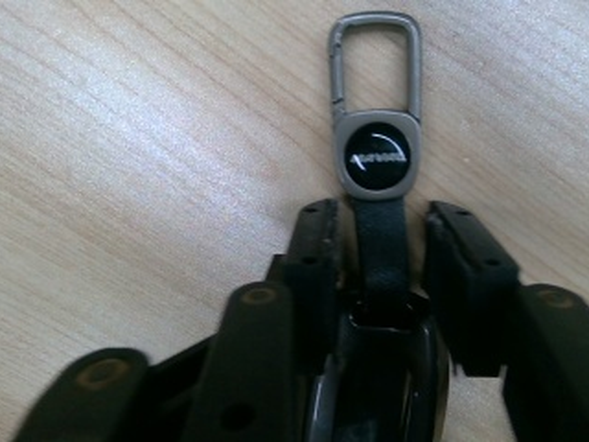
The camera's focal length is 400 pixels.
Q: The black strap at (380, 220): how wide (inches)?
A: I'd estimate 0.4 in.
